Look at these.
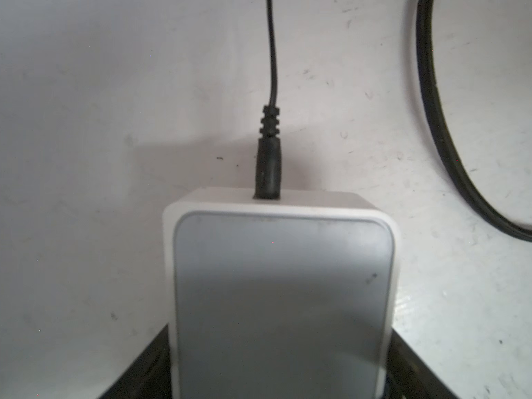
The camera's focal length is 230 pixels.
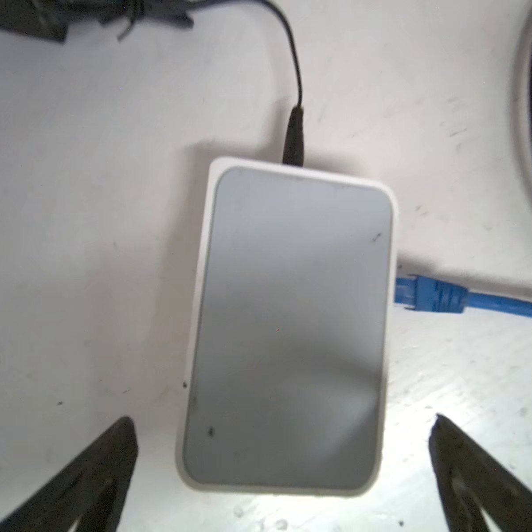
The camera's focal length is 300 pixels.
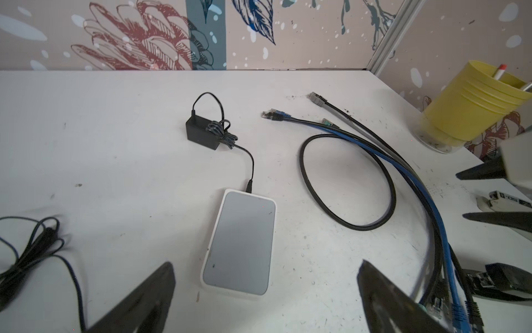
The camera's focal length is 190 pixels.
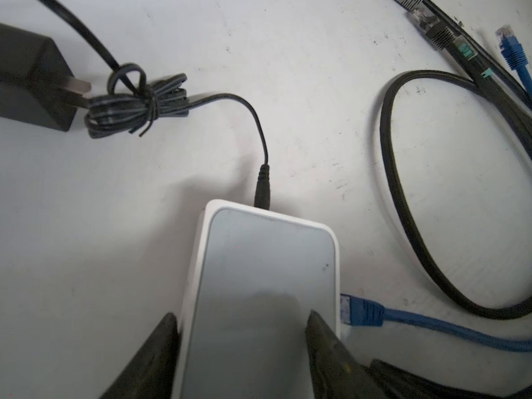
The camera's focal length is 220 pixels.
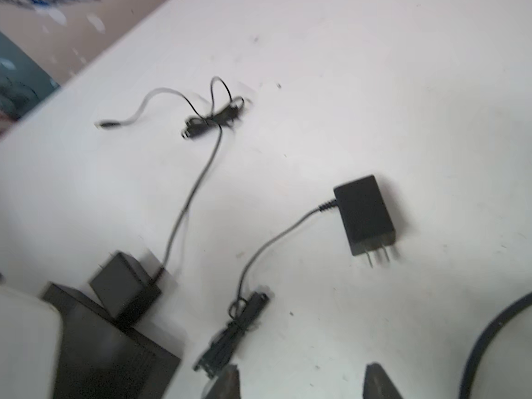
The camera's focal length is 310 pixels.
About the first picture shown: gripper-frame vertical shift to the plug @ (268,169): Up by 2.4 inches
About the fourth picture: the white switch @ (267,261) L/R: Right
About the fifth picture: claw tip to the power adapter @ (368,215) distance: 6.0 inches
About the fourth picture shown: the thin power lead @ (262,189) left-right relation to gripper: Right
